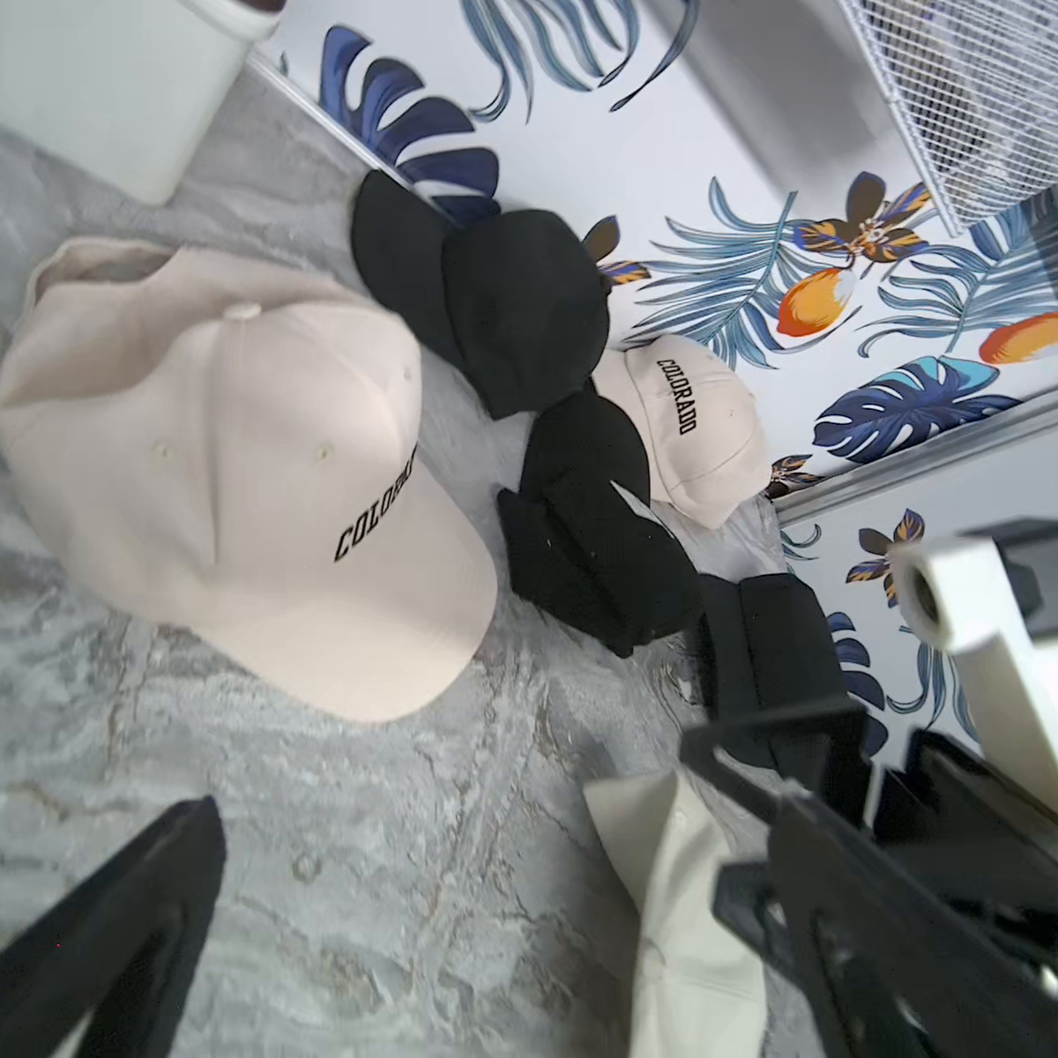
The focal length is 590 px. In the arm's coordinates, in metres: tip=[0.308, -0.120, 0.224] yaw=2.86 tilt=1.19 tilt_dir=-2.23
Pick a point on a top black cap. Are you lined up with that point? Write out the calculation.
Top black cap: at (497, 288)
Going straight down, the gripper lands at: (122, 880)
Error right in the picture ≈ 0.127 m
Error up in the picture ≈ 0.365 m
Picture right, in the arm's axes = (cos(yaw), sin(yaw)) = (cos(2.86), sin(2.86)) = (-0.961, 0.278)
Picture up, in the arm's axes = (-sin(yaw), cos(yaw)) = (-0.278, -0.961)
Move = error right × picture right + error up × picture up = 0.127 × (-0.961, 0.278) + 0.365 × (-0.278, -0.961) = (-0.224, -0.315) m
Target = tip + move = (0.308, -0.120) + (-0.224, -0.315) = (0.084, -0.435) m
Distance to move = √((-0.224)² + (-0.315)²) = 0.387 m
Lined up (within 0.02 m)? 0.387 ≥ 0.02, so no
